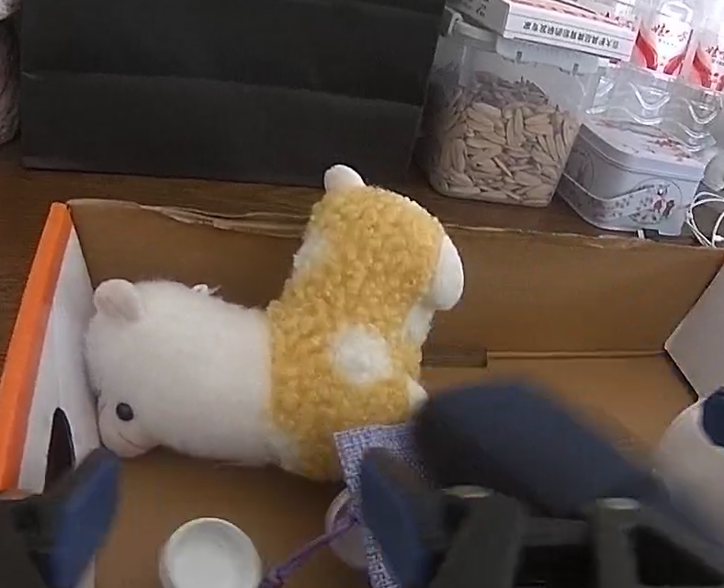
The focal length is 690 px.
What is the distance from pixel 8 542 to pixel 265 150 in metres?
0.37

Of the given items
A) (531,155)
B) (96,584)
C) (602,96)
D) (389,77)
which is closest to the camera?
(96,584)

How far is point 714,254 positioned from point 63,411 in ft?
1.03

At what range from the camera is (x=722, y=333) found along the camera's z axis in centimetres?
32.5

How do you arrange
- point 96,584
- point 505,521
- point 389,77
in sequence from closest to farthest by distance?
point 505,521 → point 96,584 → point 389,77

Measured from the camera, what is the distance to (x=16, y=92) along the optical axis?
16.14 inches

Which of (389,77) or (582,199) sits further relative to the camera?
(582,199)

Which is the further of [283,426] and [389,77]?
[389,77]

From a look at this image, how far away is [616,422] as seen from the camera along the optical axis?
0.31 meters

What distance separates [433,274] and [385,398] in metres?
0.04

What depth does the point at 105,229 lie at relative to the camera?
24.3 cm

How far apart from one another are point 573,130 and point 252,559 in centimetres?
38.0

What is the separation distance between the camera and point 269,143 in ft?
1.40

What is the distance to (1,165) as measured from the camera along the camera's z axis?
0.40 m

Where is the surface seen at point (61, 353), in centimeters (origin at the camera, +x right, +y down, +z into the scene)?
(-9.3, 1.9, 19.8)

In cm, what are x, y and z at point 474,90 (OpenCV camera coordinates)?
(7.6, -13.1, 43.2)

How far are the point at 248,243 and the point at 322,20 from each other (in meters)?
0.20

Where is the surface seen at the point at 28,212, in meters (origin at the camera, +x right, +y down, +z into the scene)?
(-0.188, -0.047, 0.354)

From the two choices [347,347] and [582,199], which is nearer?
[347,347]

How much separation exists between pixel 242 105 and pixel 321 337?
9.41 inches

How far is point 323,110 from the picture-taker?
0.42m

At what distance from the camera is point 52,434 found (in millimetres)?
176

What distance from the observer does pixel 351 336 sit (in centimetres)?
21.9
